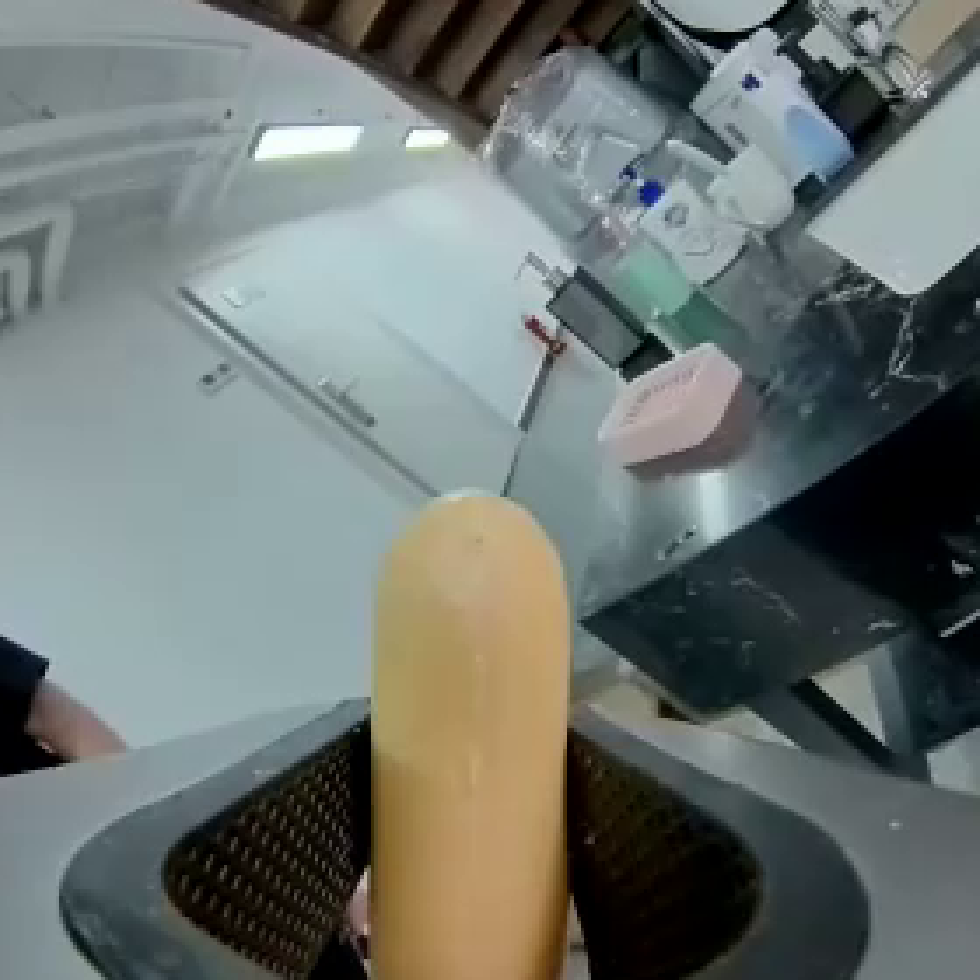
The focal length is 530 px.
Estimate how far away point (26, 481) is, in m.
1.461
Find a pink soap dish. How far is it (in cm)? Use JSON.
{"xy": [677, 407], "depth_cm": 38.1}
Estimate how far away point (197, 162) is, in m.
2.282
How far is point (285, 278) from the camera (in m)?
2.850
